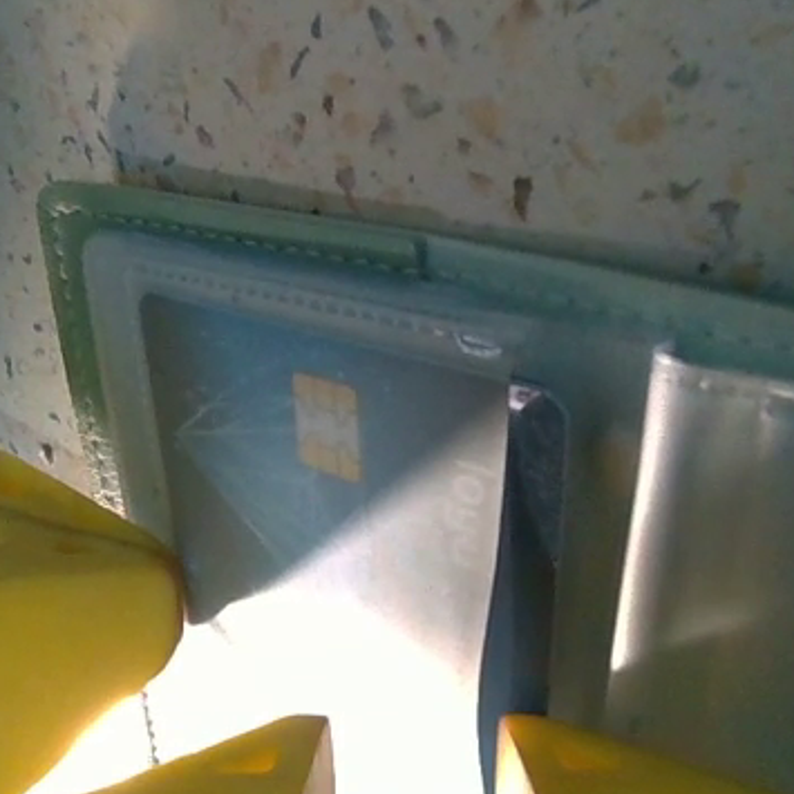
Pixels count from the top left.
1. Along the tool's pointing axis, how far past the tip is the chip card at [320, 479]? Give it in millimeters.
Around 14 millimeters.
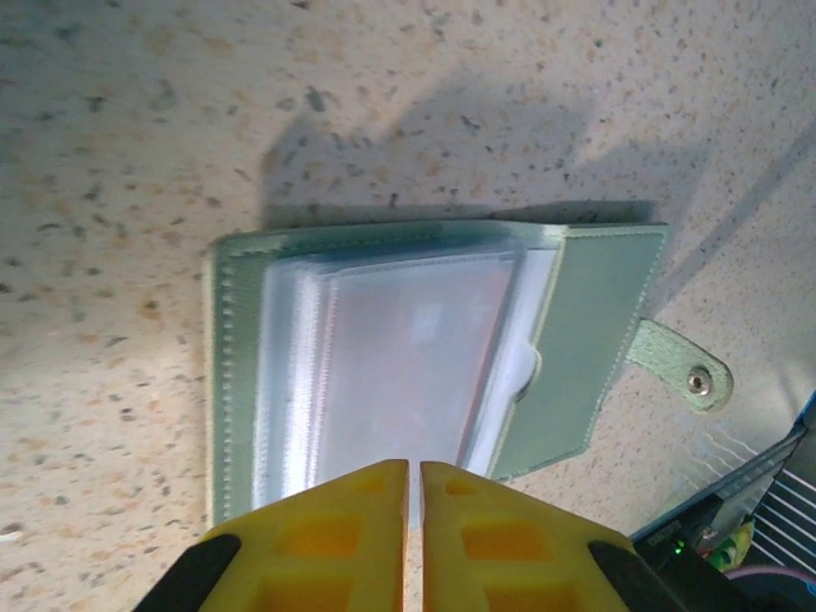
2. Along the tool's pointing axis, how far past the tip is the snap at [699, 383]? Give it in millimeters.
Around 83 millimeters.
